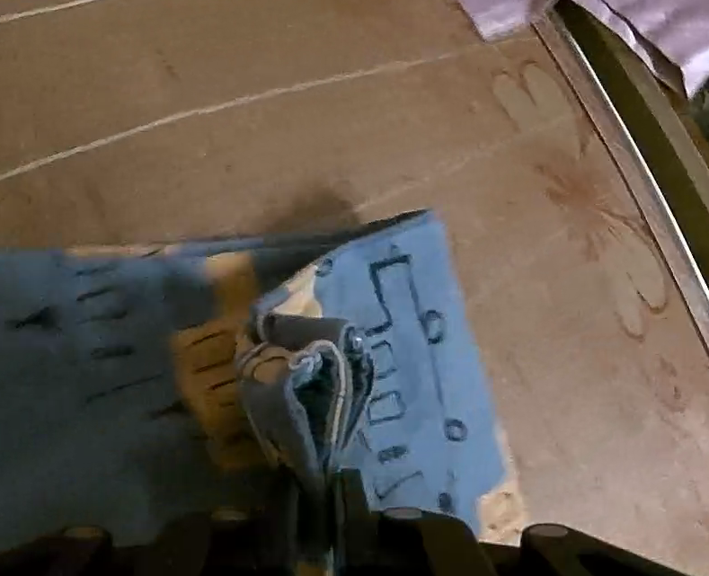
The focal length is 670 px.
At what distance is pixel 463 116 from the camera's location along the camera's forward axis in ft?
1.134

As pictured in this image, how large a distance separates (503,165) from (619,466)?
6.83 inches

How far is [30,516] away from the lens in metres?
0.155

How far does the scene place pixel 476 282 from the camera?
0.303m

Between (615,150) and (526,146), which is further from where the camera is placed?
(615,150)

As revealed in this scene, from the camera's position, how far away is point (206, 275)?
21.4 cm

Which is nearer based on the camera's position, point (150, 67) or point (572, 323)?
point (150, 67)

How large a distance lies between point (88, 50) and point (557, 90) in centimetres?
31.8

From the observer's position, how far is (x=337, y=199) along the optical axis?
0.881 feet

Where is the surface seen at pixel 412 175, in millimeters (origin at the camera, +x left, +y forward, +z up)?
(-27, 303, 51)

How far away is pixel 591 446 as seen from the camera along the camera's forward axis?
1.043 ft

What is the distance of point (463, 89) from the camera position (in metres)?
0.356

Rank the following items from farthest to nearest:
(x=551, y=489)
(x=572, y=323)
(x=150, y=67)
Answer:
(x=572, y=323), (x=551, y=489), (x=150, y=67)

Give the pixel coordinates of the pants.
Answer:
(307, 385)

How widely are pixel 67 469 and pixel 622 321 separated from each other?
12.69 inches

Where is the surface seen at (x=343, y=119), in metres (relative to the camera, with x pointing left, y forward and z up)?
(0.004, 0.288, 0.074)

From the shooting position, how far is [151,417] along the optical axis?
187mm

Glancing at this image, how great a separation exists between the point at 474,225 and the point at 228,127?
0.130 m
